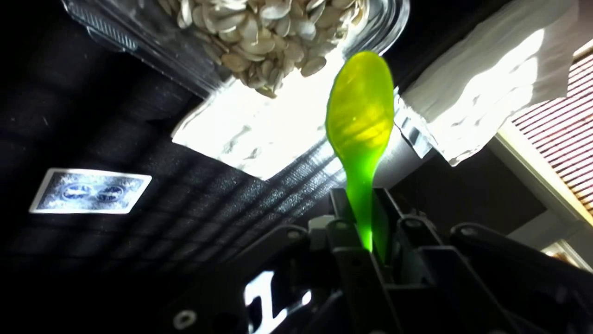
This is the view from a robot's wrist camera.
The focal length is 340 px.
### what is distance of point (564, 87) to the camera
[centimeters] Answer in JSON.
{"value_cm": 39.7}

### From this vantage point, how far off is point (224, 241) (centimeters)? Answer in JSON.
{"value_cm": 54.6}

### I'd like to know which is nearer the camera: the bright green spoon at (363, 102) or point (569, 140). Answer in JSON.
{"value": "bright green spoon at (363, 102)"}

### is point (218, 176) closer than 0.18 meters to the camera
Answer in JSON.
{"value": false}

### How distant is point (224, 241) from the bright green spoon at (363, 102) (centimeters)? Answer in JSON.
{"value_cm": 44.9}

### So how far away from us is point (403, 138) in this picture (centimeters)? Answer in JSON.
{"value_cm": 49.9}

